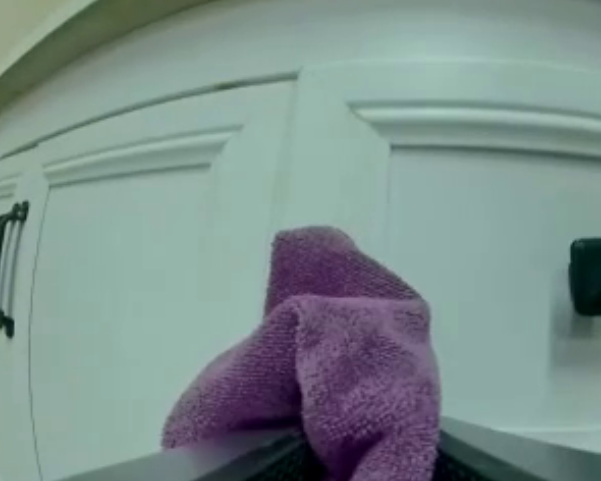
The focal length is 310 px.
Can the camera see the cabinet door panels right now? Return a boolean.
true
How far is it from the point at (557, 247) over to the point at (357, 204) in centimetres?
9
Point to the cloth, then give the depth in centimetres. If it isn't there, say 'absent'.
(351, 420), 7 cm
